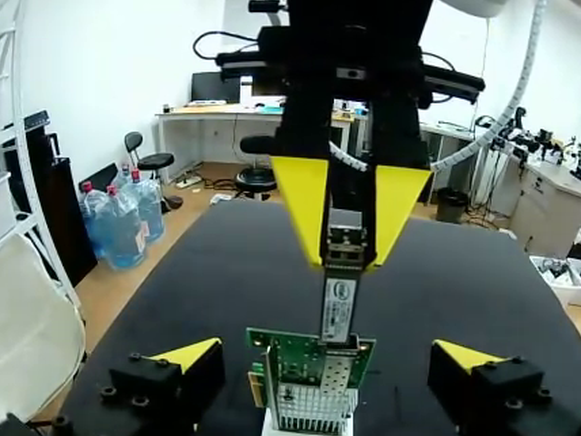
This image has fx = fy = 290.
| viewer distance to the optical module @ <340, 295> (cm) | 11.7 |
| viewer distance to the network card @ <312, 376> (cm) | 14.8 |
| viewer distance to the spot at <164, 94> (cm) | 247.5 |
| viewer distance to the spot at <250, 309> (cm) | 34.2 |
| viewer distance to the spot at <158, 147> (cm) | 257.9 |
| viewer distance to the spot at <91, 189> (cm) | 156.8 |
